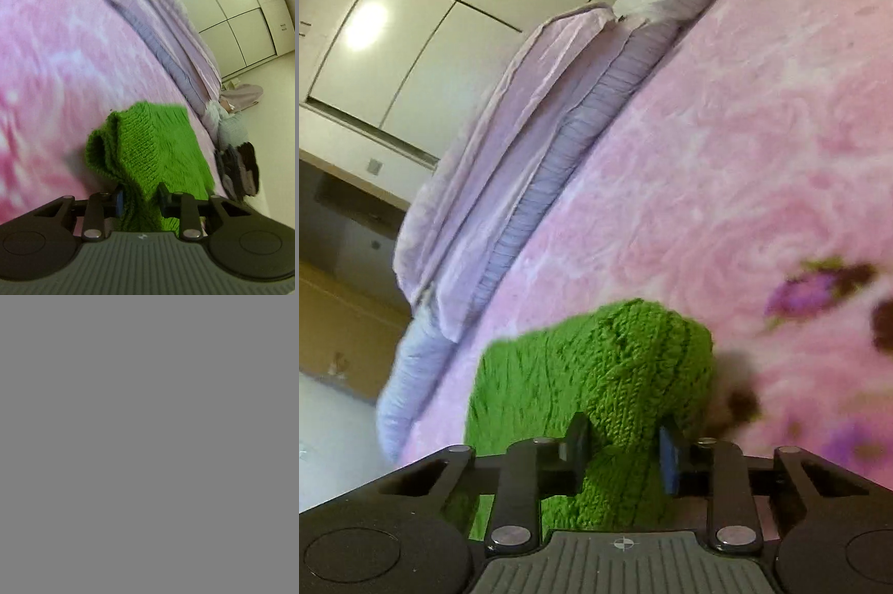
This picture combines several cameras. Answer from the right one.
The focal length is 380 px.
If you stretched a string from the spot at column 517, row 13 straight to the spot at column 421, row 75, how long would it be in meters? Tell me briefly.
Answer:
~0.61 m
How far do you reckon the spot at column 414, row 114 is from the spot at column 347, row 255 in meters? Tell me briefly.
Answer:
About 1.62 m apart.
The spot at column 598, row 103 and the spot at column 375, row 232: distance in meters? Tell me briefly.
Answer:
Roughly 2.99 m in a straight line.
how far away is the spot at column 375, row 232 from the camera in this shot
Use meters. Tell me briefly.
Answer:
The spot at column 375, row 232 sits about 2.92 m away.
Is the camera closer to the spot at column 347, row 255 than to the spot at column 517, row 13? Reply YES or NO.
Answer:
NO
